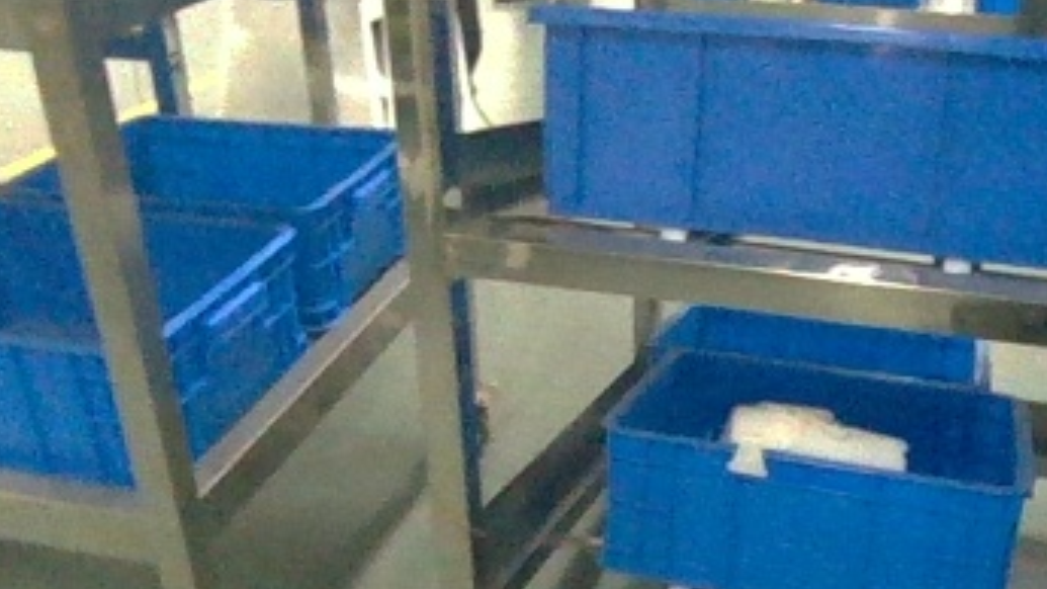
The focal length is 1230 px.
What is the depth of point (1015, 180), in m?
0.958
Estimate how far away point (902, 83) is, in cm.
94.9
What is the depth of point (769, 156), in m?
0.997
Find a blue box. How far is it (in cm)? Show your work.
Location: (908, 551)
Edge pixels: (610, 450), (1017, 521)
Span in the image = √((1017 - 610)² + (521 - 450)²) = 413 px
Real span ≈ 40.5 cm
Depth = focal length × real span / span in the image = 1230 × 40.5 / 413 = 120.6 cm
